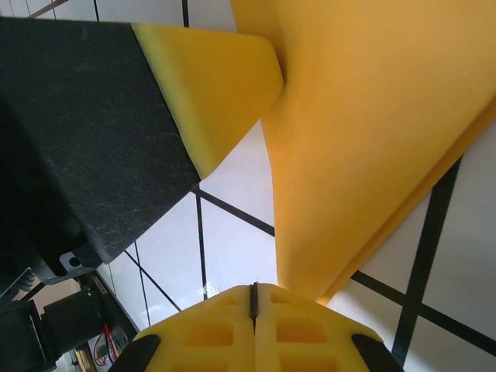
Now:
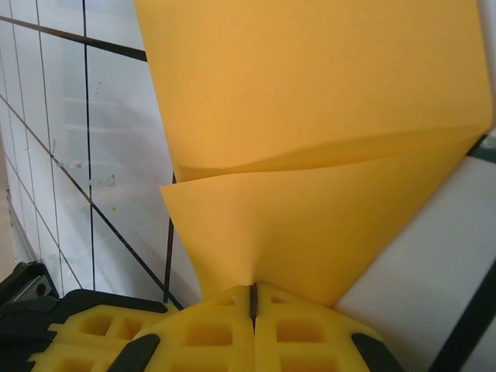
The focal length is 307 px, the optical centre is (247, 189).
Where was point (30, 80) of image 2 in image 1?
hidden
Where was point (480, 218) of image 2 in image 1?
out of view
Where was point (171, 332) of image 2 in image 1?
on the gripper
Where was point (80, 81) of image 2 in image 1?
hidden
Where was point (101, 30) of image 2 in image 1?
out of view
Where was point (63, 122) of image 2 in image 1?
hidden
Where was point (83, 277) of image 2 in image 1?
hidden
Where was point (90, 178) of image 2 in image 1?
hidden
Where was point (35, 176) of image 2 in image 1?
hidden
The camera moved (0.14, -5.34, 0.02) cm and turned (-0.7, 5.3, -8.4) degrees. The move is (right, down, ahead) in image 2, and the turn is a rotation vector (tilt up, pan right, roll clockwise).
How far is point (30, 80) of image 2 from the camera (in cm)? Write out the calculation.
In image 1: hidden, so can't triangulate
Depth by eye: about 27.9 cm
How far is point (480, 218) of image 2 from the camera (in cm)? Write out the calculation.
In image 1: out of view, so can't triangulate
Depth by eye: about 5.2 cm
